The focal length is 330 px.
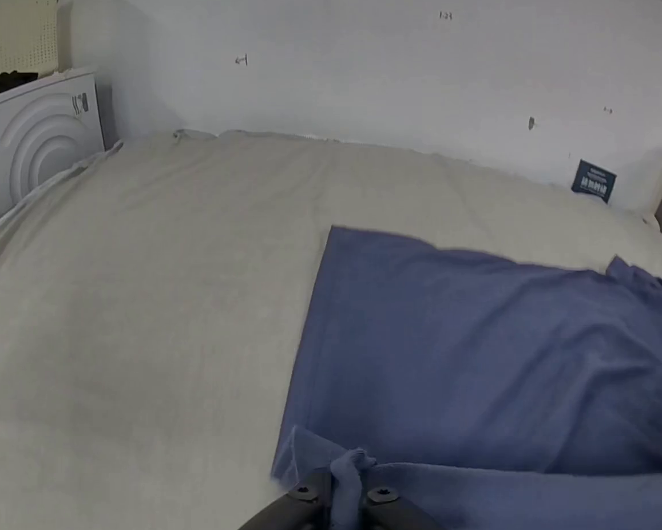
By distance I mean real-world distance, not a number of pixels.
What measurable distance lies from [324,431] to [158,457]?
12.4 centimetres

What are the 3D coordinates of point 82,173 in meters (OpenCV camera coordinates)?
(-0.668, -0.282, 0.712)

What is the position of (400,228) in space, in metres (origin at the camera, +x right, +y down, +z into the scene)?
(0.100, -0.055, 0.466)

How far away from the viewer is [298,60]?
0.96 m

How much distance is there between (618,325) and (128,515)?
0.56 metres

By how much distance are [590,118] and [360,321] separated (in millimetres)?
1154

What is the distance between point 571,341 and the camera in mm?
297

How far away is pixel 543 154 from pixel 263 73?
0.98 meters

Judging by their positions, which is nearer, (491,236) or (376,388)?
(376,388)

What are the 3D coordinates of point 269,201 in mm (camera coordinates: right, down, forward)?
(-98, -104, 518)

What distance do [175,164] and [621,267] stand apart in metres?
0.92

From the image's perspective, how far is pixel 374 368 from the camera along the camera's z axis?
0.26 metres

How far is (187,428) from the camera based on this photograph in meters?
0.20

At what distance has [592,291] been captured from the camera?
37.0 centimetres

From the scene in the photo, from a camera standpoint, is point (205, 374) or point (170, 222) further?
point (170, 222)

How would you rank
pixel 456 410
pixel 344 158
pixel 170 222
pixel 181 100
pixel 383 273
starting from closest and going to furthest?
pixel 456 410
pixel 383 273
pixel 170 222
pixel 344 158
pixel 181 100

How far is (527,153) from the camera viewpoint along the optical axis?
95.9 cm

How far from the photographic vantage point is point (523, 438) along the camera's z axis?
0.675 feet

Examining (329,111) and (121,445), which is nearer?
(121,445)

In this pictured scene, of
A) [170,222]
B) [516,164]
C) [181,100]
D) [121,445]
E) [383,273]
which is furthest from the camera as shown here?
[181,100]

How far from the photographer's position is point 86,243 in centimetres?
41.5

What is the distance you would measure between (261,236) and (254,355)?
7.80 inches

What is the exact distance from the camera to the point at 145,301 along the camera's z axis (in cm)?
31.4
